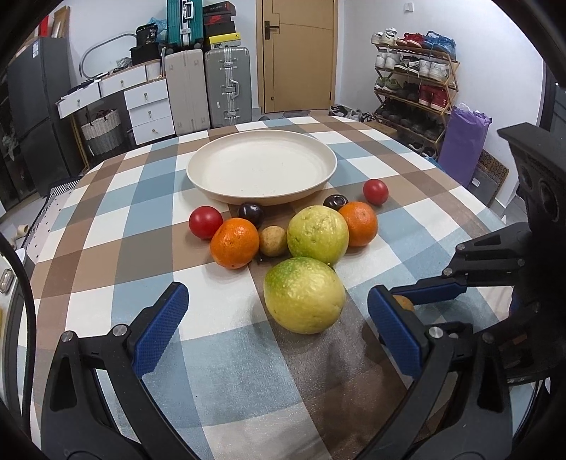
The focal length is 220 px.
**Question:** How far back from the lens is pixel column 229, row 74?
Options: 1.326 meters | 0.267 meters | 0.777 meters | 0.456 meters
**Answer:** 1.326 meters

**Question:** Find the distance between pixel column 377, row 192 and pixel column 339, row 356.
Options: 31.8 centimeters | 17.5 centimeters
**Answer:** 17.5 centimeters

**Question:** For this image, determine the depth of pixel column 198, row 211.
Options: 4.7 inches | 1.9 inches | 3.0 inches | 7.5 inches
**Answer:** 7.5 inches

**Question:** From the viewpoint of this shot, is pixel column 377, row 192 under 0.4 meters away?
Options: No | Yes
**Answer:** Yes

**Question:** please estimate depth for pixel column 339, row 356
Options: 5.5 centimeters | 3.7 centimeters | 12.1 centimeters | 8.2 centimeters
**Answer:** 12.1 centimeters

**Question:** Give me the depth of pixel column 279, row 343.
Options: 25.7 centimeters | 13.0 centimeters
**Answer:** 13.0 centimeters

